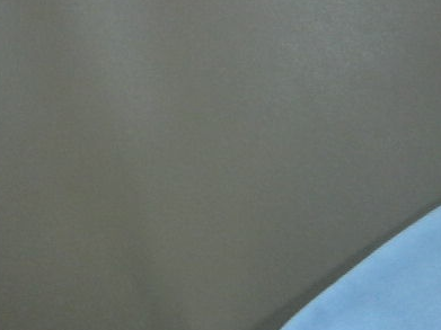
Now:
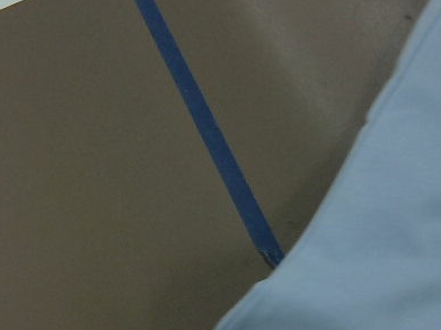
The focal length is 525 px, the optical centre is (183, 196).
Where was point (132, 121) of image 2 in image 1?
out of view
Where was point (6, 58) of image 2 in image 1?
out of view
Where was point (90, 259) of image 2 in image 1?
out of view
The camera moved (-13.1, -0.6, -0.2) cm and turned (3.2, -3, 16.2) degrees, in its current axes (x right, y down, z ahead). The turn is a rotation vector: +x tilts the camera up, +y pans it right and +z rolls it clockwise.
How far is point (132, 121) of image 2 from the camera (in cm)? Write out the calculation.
Match in image 1: out of view, so can't triangulate
Depth by eye ≈ 28.2 cm
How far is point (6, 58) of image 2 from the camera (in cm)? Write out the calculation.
Match in image 1: out of view, so can't triangulate
Depth by eye ≈ 30.8 cm
